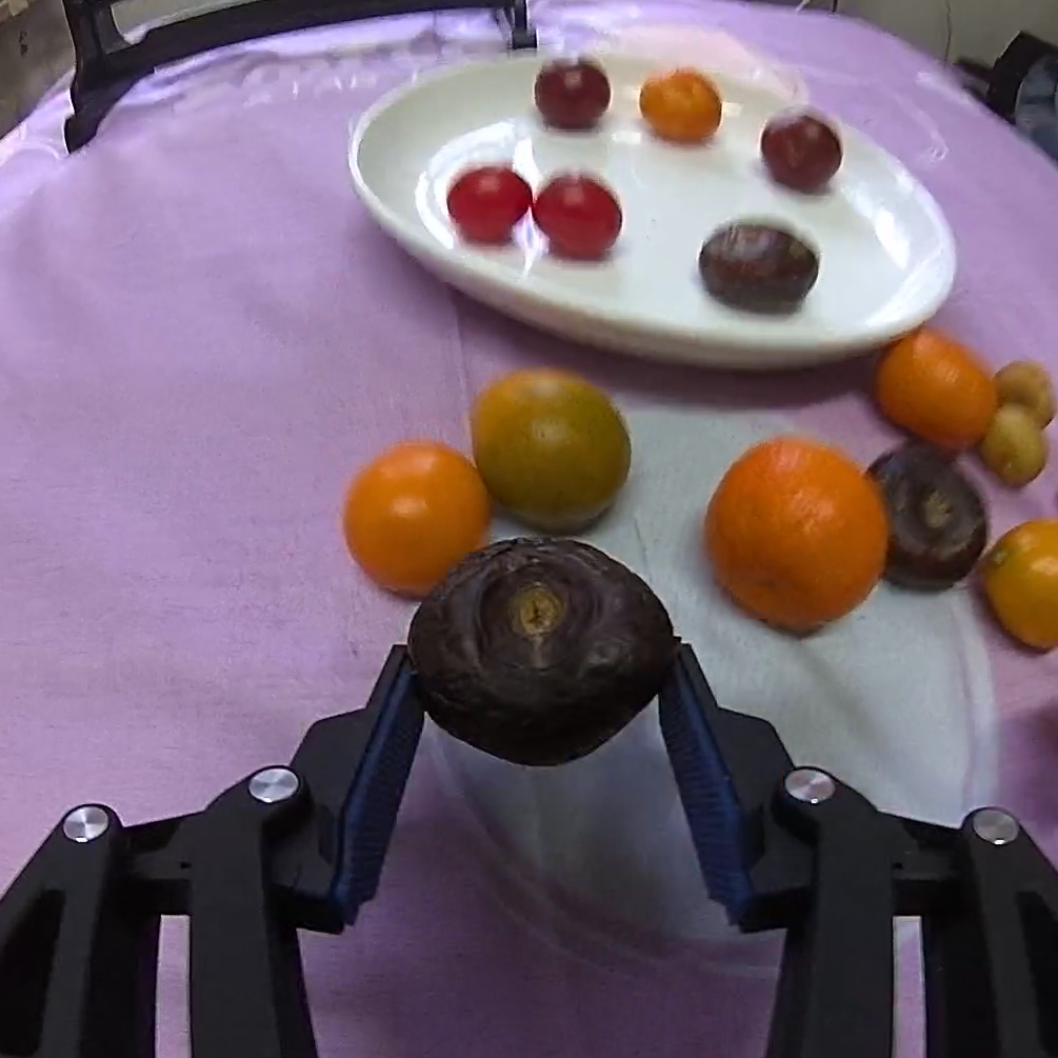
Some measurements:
The span of the dark fruit at (539, 644) from edge to edge is 43 millimetres.
Out of the white plate at (878, 231) and the big orange at (797, 520), closest to the camera is the big orange.
Straight-line distance, the dark fruit at (539, 644) to the big orange at (797, 520): 64 millimetres.
